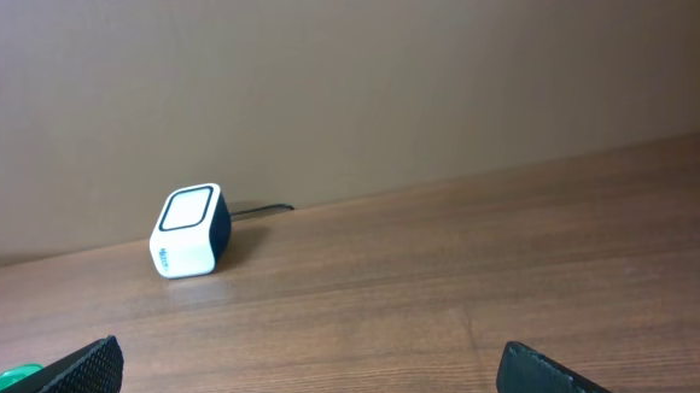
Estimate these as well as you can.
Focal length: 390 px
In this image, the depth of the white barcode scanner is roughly 51.1 centimeters.
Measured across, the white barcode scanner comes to 11.5 centimeters.
